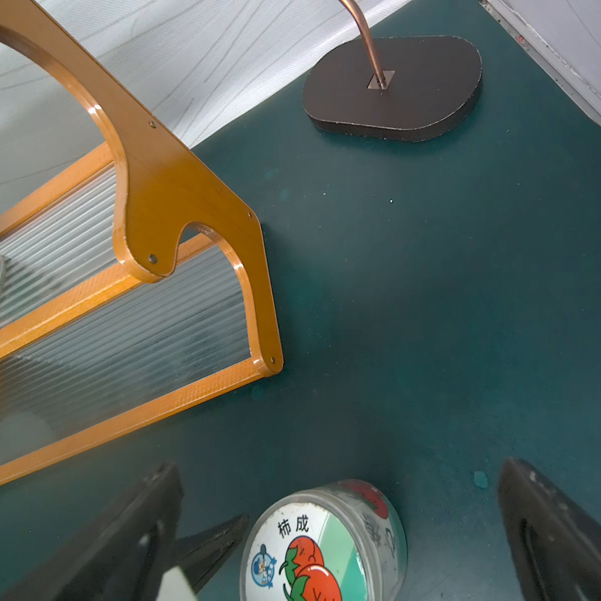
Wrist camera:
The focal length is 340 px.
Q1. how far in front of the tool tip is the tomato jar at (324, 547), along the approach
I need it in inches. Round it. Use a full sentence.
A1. The tomato jar at (324, 547) lies ahead of the gripper tips, along the gripper axis, by 2 in.

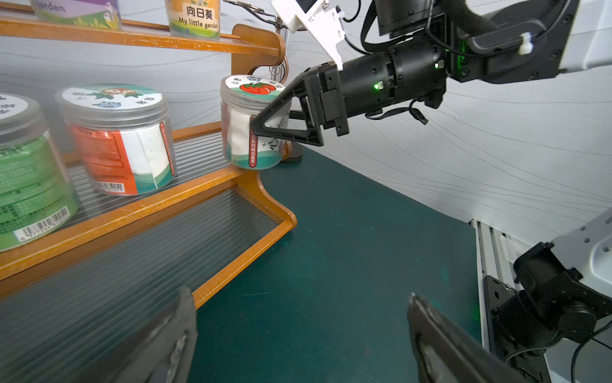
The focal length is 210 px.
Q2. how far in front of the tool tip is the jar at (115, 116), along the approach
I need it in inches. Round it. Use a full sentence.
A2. The jar at (115, 116) lies ahead of the gripper tips, along the gripper axis, by 5 in.

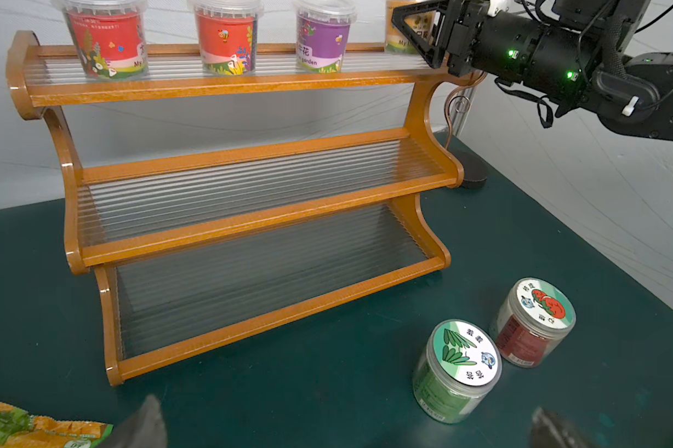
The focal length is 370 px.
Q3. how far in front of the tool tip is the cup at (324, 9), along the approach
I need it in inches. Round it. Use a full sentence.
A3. The cup at (324, 9) lies ahead of the gripper tips, along the gripper axis, by 14 in.

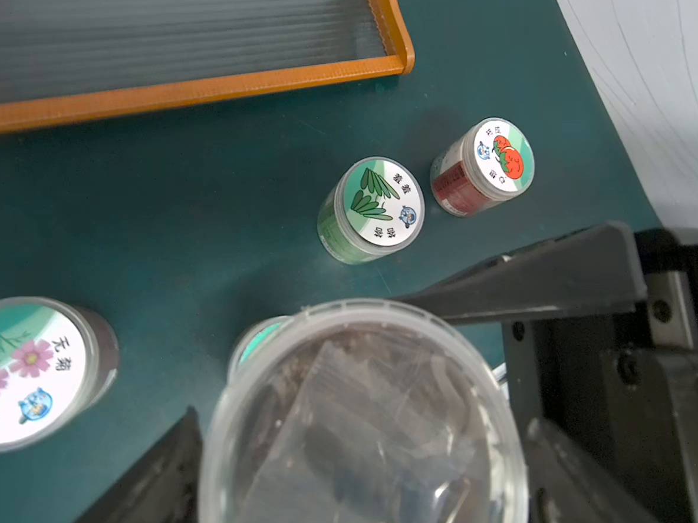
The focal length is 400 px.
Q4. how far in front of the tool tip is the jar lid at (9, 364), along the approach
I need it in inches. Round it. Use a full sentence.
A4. The jar lid at (9, 364) lies ahead of the gripper tips, along the gripper axis, by 4 in.

